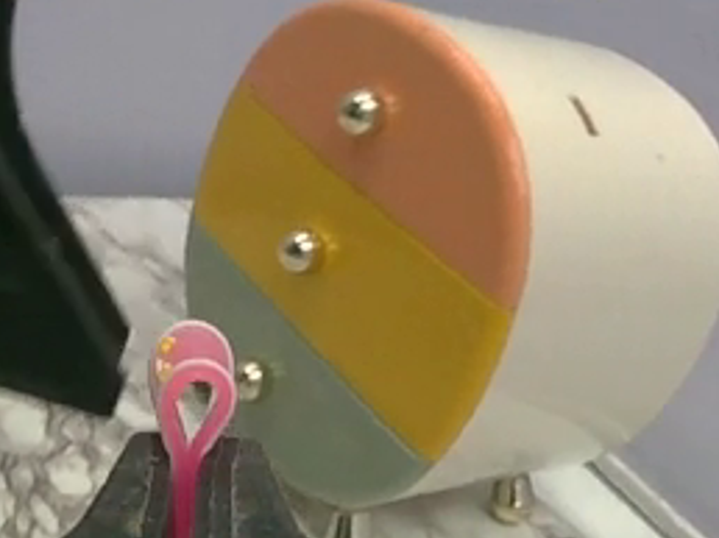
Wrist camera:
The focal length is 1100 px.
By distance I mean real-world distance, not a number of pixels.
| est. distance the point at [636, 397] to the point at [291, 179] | 205 mm |
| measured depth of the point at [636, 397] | 567 mm |
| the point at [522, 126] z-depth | 461 mm |
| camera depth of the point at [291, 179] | 545 mm |
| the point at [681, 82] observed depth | 723 mm |
